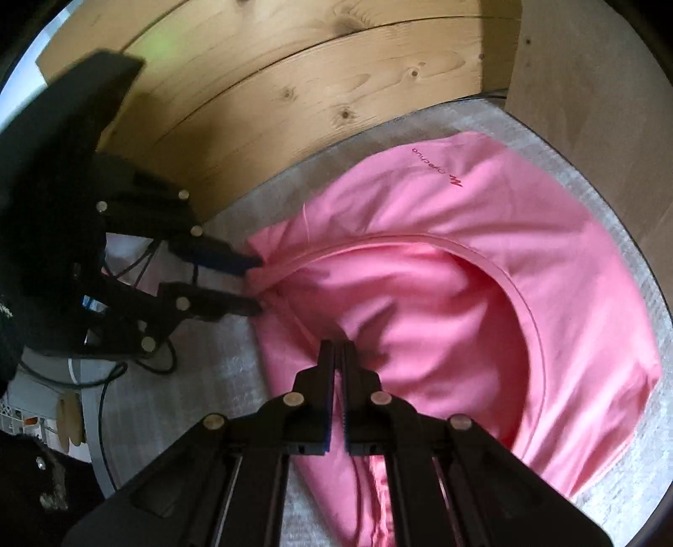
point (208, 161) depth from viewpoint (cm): 20
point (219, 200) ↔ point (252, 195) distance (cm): 4
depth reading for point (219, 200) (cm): 24
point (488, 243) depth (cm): 15
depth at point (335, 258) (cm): 17
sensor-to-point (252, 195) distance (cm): 24
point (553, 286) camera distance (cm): 12
